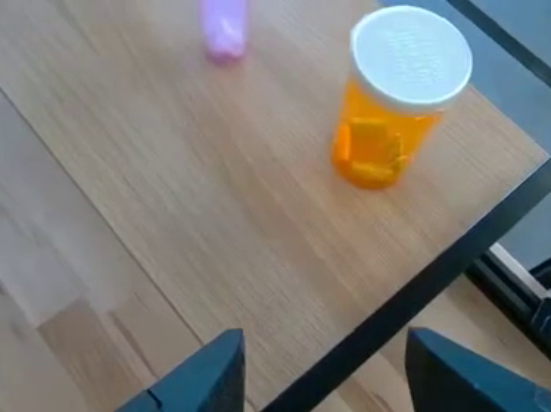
If the orange bottle located at (392,96) were nudged slightly to the left from the camera's view, would the orange bottle located at (392,96) and the pink bottle located at (224,24) end up further apart or closer together?
Closer together.
Measuring in pixels up from the bottom edge of the photo, is the pink bottle located at (224,24) at a lesser height than the orange bottle located at (392,96)?
No.
Taking min over x of the image's centre point and the orange bottle located at (392,96), which would be picked, the centre or the object?
The centre.
Is the pink bottle located at (224,24) in the direction the gripper goes when it moves left in the camera image?
Yes.
